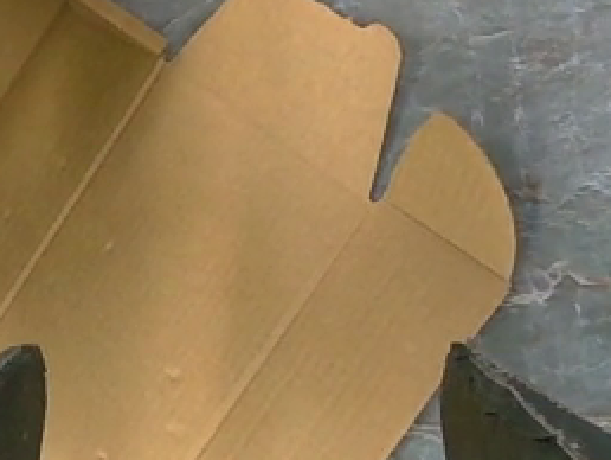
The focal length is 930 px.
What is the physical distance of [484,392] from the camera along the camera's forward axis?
12.5 cm

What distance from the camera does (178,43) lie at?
32.1cm

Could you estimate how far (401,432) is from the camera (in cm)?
27.7

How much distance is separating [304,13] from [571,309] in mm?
127

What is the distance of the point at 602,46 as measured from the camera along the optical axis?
27.7 cm

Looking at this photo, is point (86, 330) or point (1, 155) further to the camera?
point (1, 155)

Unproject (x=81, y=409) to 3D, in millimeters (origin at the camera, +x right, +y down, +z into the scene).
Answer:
(-76, 61, 310)

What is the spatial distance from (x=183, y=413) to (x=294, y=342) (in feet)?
0.146

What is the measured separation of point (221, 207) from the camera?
0.306 m

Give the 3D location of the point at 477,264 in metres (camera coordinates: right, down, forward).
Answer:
(0.051, 0.010, 0.278)

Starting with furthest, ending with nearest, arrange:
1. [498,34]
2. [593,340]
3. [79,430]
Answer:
[79,430], [498,34], [593,340]

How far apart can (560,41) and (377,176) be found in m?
0.067

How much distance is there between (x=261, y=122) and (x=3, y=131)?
0.101 m

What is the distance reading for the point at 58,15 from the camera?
336 mm

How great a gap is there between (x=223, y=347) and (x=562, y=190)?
0.378 feet

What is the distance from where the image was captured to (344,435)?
283 mm

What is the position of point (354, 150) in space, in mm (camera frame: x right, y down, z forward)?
(15, -25, 295)

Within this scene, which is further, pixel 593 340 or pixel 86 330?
pixel 86 330

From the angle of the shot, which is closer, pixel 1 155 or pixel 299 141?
pixel 299 141

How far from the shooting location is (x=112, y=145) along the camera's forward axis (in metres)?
0.322

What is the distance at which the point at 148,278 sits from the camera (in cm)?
31.0

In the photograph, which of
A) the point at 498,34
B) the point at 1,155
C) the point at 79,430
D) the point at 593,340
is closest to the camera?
the point at 593,340

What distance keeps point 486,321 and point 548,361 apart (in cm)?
2.1
